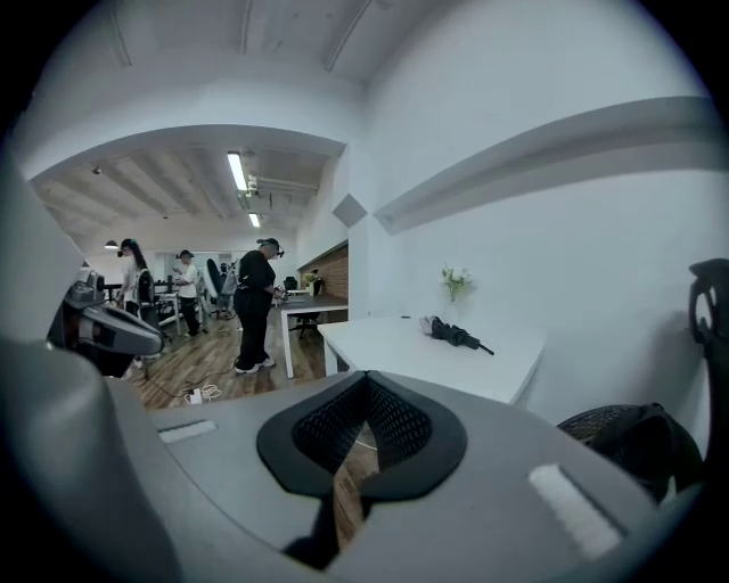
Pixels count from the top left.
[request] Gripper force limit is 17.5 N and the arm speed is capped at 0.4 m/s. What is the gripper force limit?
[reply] The gripper force limit is 17.5 N.
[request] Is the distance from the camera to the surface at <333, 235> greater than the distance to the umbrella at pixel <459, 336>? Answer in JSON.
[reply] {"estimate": true}
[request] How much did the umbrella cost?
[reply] The photo can't show what the umbrella cost, so I can't tell.
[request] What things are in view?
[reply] There are white and dark tables, a folded dark umbrella, a green plant, office chairs, a few people and ceiling lights.
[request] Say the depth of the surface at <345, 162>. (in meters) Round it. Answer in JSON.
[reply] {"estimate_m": 1.2}
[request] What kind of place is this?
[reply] An office-like room with a wood-look floor
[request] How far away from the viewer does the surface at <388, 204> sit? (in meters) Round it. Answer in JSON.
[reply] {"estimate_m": 1.0}
